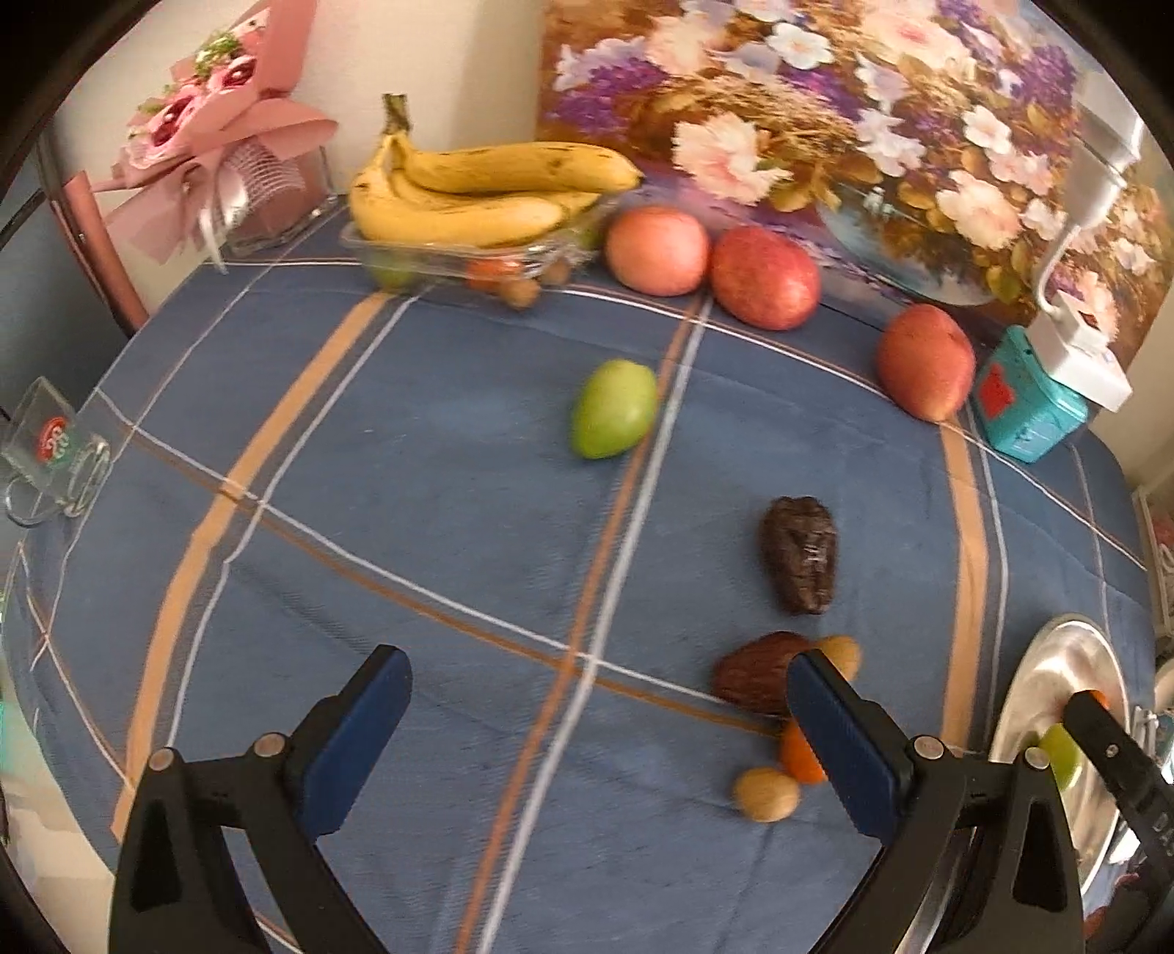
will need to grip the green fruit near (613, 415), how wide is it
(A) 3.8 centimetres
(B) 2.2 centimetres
A
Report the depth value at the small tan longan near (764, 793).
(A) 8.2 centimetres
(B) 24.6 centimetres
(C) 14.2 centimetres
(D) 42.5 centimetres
C
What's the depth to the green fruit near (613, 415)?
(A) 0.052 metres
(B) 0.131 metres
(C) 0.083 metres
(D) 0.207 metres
D
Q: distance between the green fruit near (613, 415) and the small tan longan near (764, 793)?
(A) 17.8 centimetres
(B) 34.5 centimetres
A
